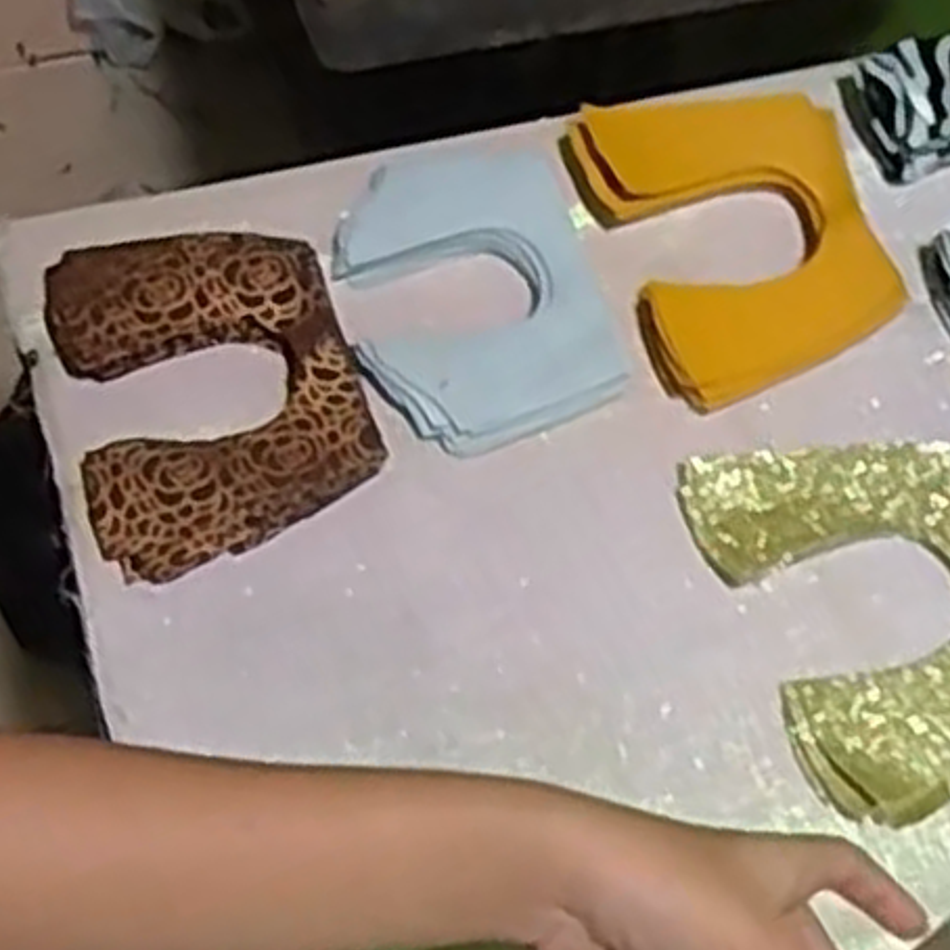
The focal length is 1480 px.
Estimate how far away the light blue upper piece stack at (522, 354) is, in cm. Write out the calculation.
Edge pixels: (403, 156), (519, 441)
Physical size: about 14.9 cm
Size in the image = sqrt((519 - 403)^2 + (441 - 156)^2) = 308 px
Distance from the camera = focal length * physical size / size in the image = 1480 * 14.9 / 308 = 71.6 cm
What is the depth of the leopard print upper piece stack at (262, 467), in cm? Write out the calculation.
Edge pixels: (170, 236), (240, 555)
Physical size: about 15.2 cm
Size in the image = sqrt((240 - 170)^2 + (555 - 236)^2) = 327 px
Distance from the camera = focal length * physical size / size in the image = 1480 * 15.2 / 327 = 68.8 cm
